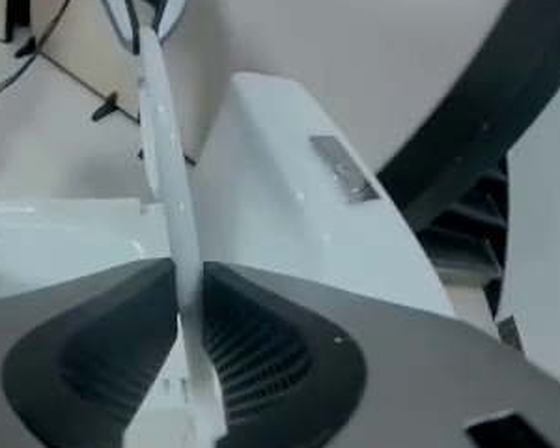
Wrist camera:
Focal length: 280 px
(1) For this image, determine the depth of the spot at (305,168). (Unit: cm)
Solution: ~27.9 cm
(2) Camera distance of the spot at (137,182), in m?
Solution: ~0.981 m
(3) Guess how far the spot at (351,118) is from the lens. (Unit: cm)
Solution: ~81.3 cm
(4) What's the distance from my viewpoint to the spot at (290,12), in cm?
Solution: ~63.3 cm
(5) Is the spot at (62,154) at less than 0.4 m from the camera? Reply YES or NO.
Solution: NO
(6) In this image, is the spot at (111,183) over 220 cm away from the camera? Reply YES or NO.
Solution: NO
